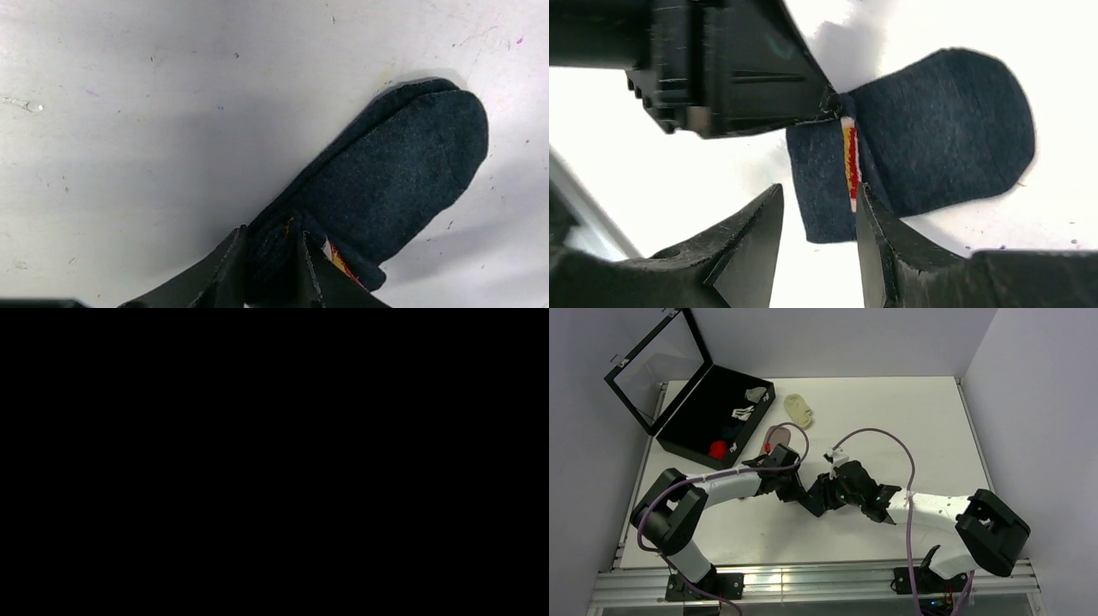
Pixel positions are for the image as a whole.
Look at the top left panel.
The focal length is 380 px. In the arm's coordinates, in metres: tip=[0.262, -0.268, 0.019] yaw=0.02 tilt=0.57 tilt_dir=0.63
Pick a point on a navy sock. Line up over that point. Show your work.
Navy sock: pixel (396, 171)
Spot straight below the gripper: (269, 234)
Offset right in the picture ≈ 0.062 m
Offset up in the picture ≈ 0.013 m
Picture right, in the arm's axes = (cos(yaw), sin(yaw)) = (cos(0.02), sin(0.02)) = (1.000, 0.020)
Picture up, in the arm's axes = (-sin(yaw), cos(yaw)) = (-0.020, 1.000)
Move = offset right · picture right + offset up · picture up = 0.062 · (1.000, 0.020) + 0.013 · (-0.020, 1.000) = (0.062, 0.014) m
Goal = tip + move = (0.262, -0.268) + (0.062, 0.014) = (0.324, -0.254) m
Distance to move = √(0.062² + 0.014²) = 0.064 m
Lined up before the move (within 0.02 m)? 0.064 ≥ 0.02, so no
